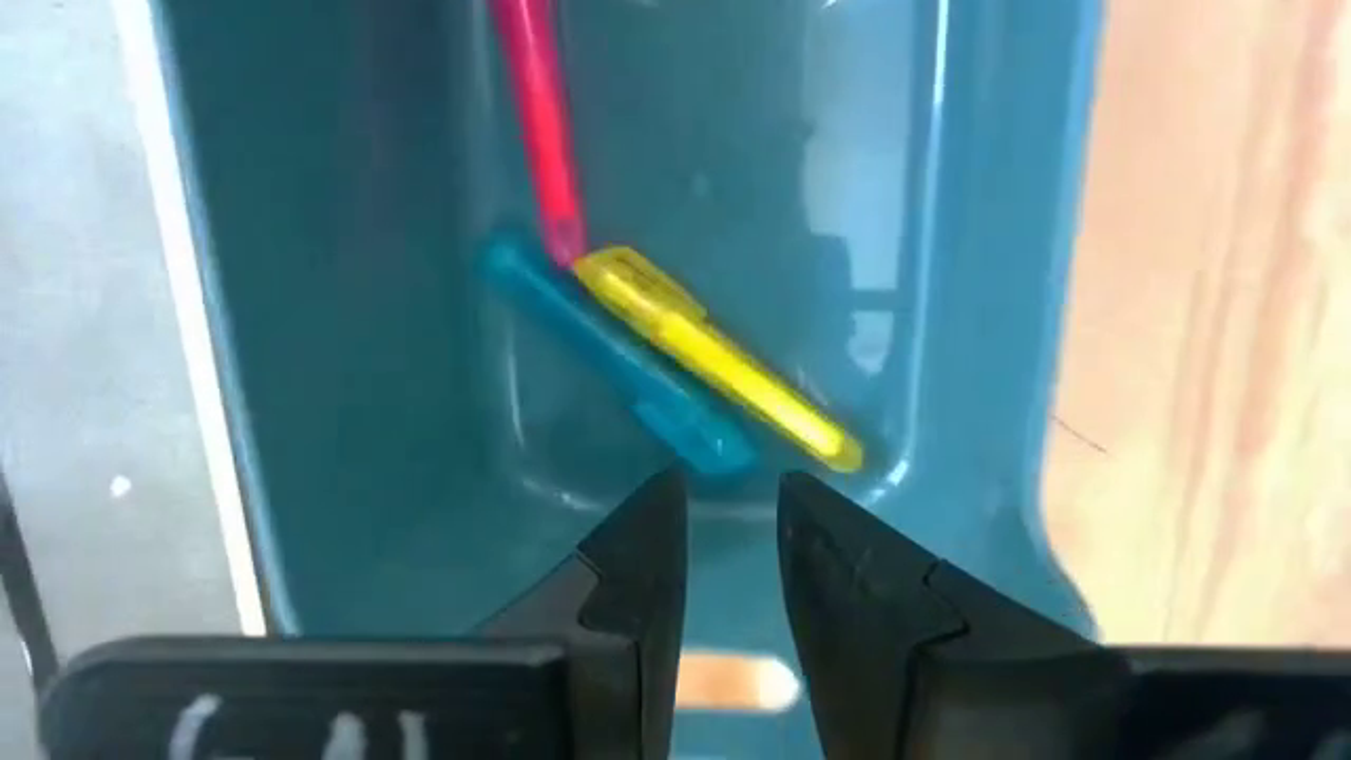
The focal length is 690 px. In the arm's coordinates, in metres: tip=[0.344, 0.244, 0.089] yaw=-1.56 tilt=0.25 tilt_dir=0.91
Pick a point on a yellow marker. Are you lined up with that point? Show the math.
Yellow marker: at (718, 385)
Spot straight below the gripper: (771, 413)
Gap right in the image ≈ -0.014 m
Gap up in the image ≈ 0.006 m
Image right, in the arm's axes = (cos(yaw), sin(yaw)) = (cos(-1.56), sin(-1.56)) = (0.011, -1.000)
Image up, in the arm's axes = (-sin(yaw), cos(yaw)) = (1.000, 0.011)
Move = gap right × image right + gap up × image up = -0.014 × (0.011, -1.000) + 0.006 × (1.000, 0.011) = (0.006, 0.014) m
New position = tip + move = (0.344, 0.244) + (0.006, 0.014) = (0.350, 0.258) m
Distance to move = √(0.006² + 0.014²) = 0.015 m
Lined up (within 0.02 m)? 0.015 < 0.02, so yes
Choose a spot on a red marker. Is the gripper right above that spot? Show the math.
Red marker: at (543, 127)
Spot straight below the gripper: (771, 413)
Gap right in the image ≈ -0.054 m
Gap up in the image ≈ 0.069 m
Image right, in the arm's axes = (cos(yaw), sin(yaw)) = (cos(-1.56), sin(-1.56)) = (0.011, -1.000)
Image up, in the arm's axes = (-sin(yaw), cos(yaw)) = (1.000, 0.011)
Move = gap right × image right + gap up × image up = -0.054 × (0.011, -1.000) + 0.069 × (1.000, 0.011) = (0.068, 0.055) m
New position = tip + move = (0.344, 0.244) + (0.068, 0.055) = (0.412, 0.299) m
Distance to move = √(0.068² + 0.055²) = 0.087 m
Lined up (within 0.02 m)? 0.087 ≥ 0.02, so no
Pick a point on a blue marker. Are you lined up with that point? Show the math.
Blue marker: at (638, 376)
Spot straight below the gripper: (771, 413)
Gap right in the image ≈ -0.034 m
Gap up in the image ≈ 0.008 m
Image right, in the arm's axes = (cos(yaw), sin(yaw)) = (cos(-1.56), sin(-1.56)) = (0.011, -1.000)
Image up, in the arm's axes = (-sin(yaw), cos(yaw)) = (1.000, 0.011)
Move = gap right × image right + gap up × image up = -0.034 × (0.011, -1.000) + 0.008 × (1.000, 0.011) = (0.008, 0.034) m
New position = tip + move = (0.344, 0.244) + (0.008, 0.034) = (0.352, 0.278) m
Distance to move = √(0.008² + 0.034²) = 0.035 m
Lined up (within 0.02 m)? 0.035 ≥ 0.02, so no
